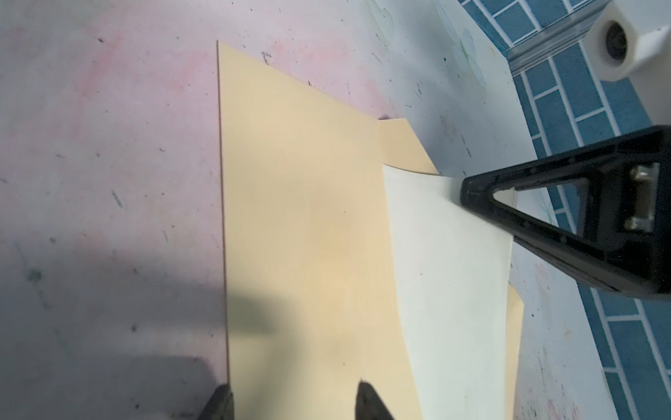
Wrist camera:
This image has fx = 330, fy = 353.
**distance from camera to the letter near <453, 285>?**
Approximately 18.7 centimeters

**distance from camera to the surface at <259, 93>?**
Approximately 14.1 centimeters

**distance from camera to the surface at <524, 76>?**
Approximately 64.5 centimeters

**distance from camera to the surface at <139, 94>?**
Approximately 10.1 centimeters

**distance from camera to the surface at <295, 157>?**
Approximately 14.6 centimeters

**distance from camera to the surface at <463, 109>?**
Approximately 34.9 centimeters

